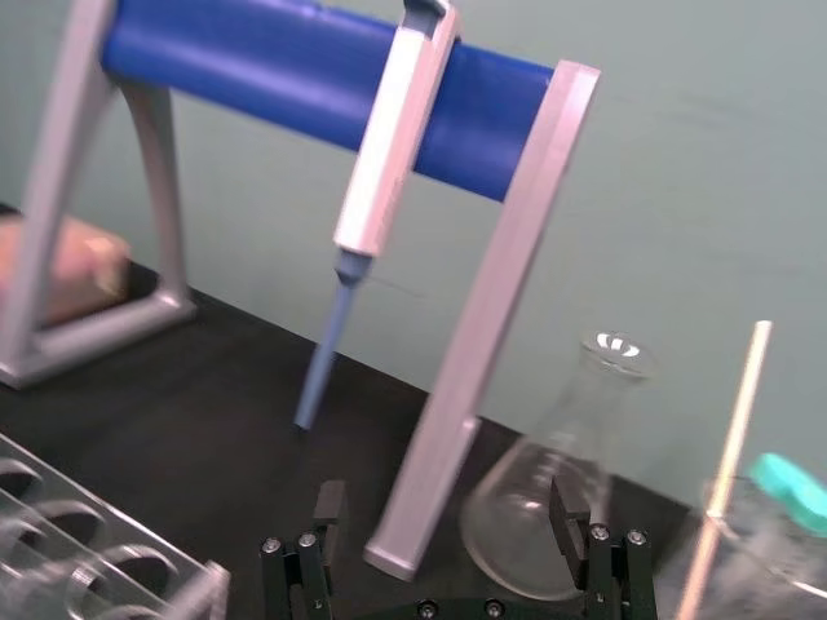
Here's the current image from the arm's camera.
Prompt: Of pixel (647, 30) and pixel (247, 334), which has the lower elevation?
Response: pixel (247, 334)

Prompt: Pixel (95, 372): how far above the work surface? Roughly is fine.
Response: 0 cm

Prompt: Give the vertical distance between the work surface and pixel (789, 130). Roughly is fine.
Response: 29 cm

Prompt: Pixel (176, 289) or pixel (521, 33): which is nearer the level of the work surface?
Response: pixel (176, 289)

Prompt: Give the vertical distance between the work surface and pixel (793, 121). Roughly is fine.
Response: 30 cm

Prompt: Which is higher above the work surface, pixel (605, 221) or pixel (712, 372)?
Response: pixel (605, 221)

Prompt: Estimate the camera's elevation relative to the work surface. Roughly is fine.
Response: 25 cm

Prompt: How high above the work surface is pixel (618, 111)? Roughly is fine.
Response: 27 cm

